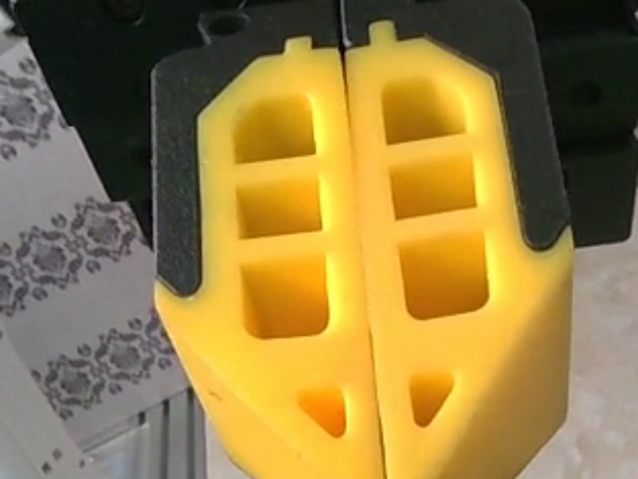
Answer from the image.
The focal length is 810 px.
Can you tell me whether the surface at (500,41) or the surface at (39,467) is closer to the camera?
the surface at (500,41)
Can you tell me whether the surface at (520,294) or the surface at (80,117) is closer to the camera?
the surface at (520,294)
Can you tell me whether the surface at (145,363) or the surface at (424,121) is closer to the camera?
the surface at (424,121)
